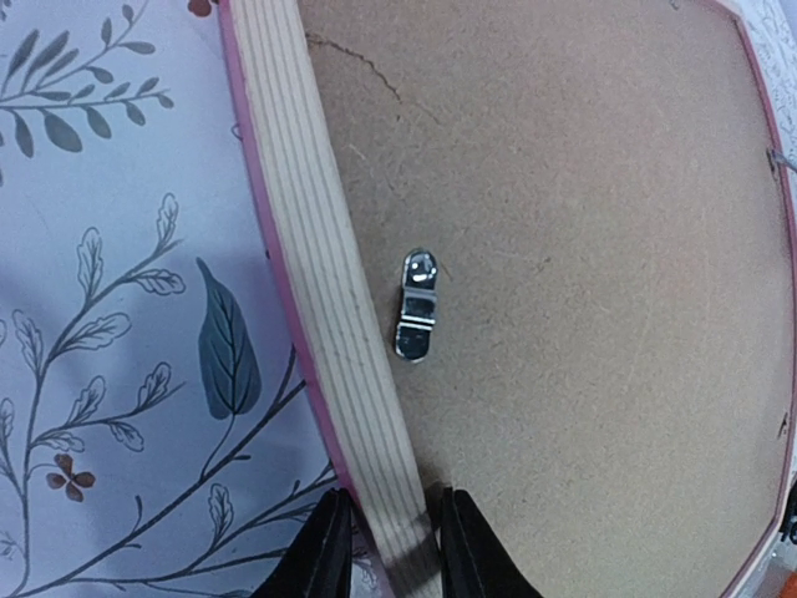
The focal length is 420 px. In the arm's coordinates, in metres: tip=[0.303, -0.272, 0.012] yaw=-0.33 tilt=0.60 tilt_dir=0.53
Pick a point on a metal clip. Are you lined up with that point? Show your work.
Metal clip: pixel (419, 302)
Where the gripper would land if lowered straight down: (396, 507)
Gap right in the image ≈ 0.003 m
Gap up in the image ≈ 0.050 m
Image right, in the arm's axes = (cos(yaw), sin(yaw)) = (cos(-0.33), sin(-0.33)) = (0.946, -0.324)
Image up, in the arm's axes = (-sin(yaw), cos(yaw)) = (0.324, 0.946)
Move = gap right × image right + gap up × image up = 0.003 × (0.946, -0.324) + 0.050 × (0.324, 0.946) = (0.019, 0.046) m
New position = tip + move = (0.303, -0.272) + (0.019, 0.046) = (0.322, -0.226) m
Length of the move = √(0.019² + 0.046²) = 0.050 m
Lined up (within 0.02 m)? 0.050 ≥ 0.02, so no
